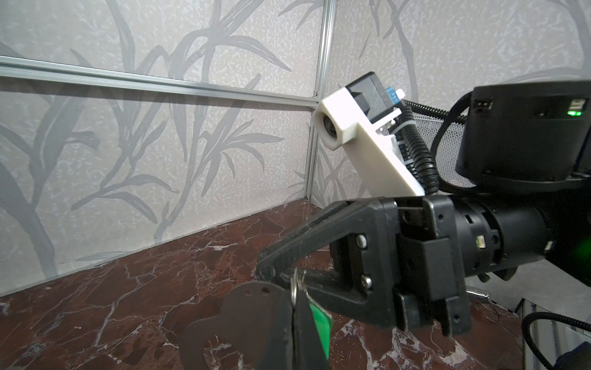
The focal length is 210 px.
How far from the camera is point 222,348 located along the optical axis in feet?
1.16

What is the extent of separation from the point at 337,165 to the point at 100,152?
72.7 cm

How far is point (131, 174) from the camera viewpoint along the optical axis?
0.52 meters

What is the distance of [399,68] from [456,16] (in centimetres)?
15.7

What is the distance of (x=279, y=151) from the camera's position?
0.82 m

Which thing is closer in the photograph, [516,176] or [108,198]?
[516,176]

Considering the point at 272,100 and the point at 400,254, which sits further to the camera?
the point at 272,100

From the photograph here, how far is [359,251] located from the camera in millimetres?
120

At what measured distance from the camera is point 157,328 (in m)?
0.37

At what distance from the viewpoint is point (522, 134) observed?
11.8 centimetres

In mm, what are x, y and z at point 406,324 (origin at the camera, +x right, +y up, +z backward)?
(59, -69, -110)

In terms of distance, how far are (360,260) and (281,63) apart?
2.416 feet

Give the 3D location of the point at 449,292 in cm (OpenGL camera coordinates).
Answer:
(7.6, -5.0, -10.2)

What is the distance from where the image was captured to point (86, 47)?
408 mm

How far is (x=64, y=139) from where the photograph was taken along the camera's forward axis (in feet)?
1.39

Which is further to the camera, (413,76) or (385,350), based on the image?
(413,76)

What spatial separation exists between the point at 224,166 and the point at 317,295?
0.62 metres

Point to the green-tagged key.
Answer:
(319, 320)
